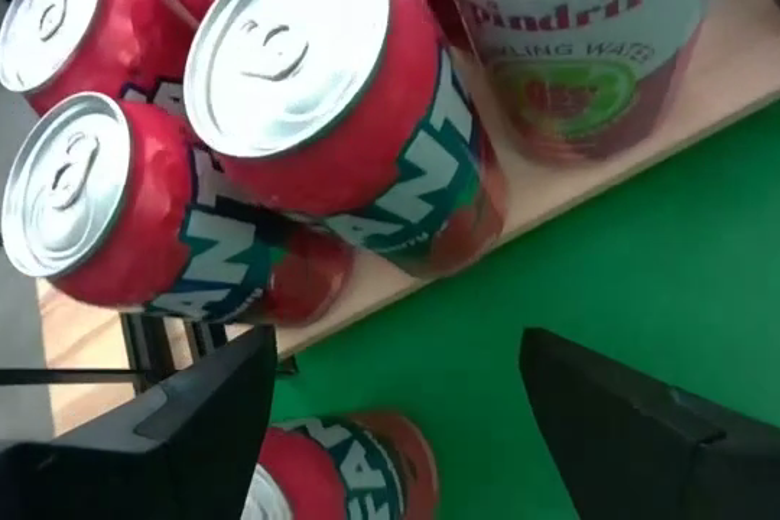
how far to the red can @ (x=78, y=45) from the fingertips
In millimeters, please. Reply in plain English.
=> Straight-line range from the fingertips to the red can @ (x=78, y=45): 132 mm.
